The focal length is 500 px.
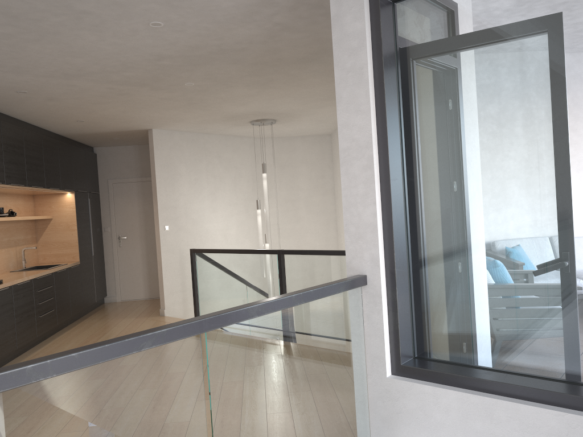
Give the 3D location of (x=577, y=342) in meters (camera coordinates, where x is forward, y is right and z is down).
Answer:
(2.06, 1.17, 0.51)

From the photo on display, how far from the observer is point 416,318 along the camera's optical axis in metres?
2.53

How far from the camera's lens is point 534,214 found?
214 centimetres

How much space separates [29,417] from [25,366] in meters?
0.14

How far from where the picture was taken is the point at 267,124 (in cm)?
728

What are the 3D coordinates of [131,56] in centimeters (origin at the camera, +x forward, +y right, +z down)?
(389, -123, -125)

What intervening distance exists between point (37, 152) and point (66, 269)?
170 cm

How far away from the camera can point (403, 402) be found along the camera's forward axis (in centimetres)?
242

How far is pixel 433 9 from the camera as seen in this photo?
2.38 metres

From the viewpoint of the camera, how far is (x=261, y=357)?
196 centimetres

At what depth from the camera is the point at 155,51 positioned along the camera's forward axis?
3.81m

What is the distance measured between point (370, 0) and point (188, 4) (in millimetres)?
1156

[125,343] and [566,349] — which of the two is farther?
[566,349]

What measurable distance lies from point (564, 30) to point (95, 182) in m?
7.87

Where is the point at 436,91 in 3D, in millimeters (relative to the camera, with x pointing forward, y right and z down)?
(2390, 689, -600)

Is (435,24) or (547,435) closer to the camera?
(547,435)

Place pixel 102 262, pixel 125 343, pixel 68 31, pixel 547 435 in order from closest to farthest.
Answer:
pixel 125 343, pixel 547 435, pixel 68 31, pixel 102 262

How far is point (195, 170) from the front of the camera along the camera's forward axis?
25.5ft

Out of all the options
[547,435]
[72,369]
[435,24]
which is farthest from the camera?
[435,24]

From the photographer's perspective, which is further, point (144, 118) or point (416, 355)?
point (144, 118)

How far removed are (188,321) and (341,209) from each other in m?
6.87

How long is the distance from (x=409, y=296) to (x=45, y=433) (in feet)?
5.71

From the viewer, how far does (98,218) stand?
860cm
